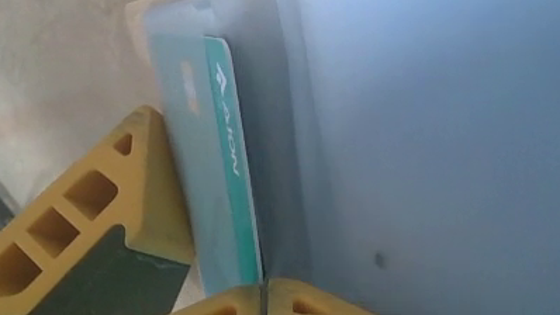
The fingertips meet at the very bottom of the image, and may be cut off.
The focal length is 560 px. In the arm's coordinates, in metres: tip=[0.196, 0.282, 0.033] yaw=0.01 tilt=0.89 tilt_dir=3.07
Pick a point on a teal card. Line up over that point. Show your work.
Teal card: pixel (223, 156)
Spot straight below the gripper: (331, 271)
Error right in the picture ≈ -0.022 m
Error up in the picture ≈ 0.018 m
Picture right, in the arm's axes = (cos(yaw), sin(yaw)) = (cos(0.01), sin(0.01)) = (1.000, 0.010)
Picture up, in the arm's axes = (-sin(yaw), cos(yaw)) = (-0.010, 1.000)
Move = error right × picture right + error up × picture up = -0.022 × (1.000, 0.010) + 0.018 × (-0.010, 1.000) = (-0.022, 0.018) m
Goal = tip + move = (0.196, 0.282) + (-0.022, 0.018) = (0.174, 0.300) m
Length of the move = √((-0.022)² + 0.018²) = 0.028 m
Lined up already (within 0.02 m)? 0.028 ≥ 0.02, so no
